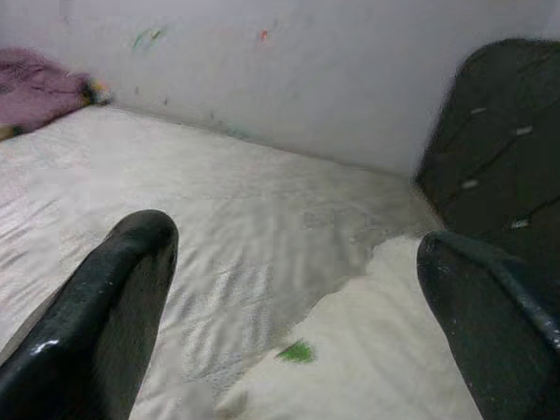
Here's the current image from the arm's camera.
> What depth would a depth sensor at the camera report for the spot at pixel x=73, y=148, in m?
1.090
> Quick one: depth of the spot at pixel x=319, y=256, in m?
0.873
> From the camera, how far is the spot at pixel x=126, y=202, in m?
0.888
> Which one is less deep in the scene, the spot at pixel x=470, y=264 or the spot at pixel x=326, y=231?
spot at pixel x=470, y=264
> Which of the two, the spot at pixel x=283, y=279 or the spot at pixel x=515, y=349, is further from the camera?
spot at pixel x=283, y=279
> How far off is the spot at pixel x=326, y=231 from the spot at pixel x=319, y=256, in m?
0.130
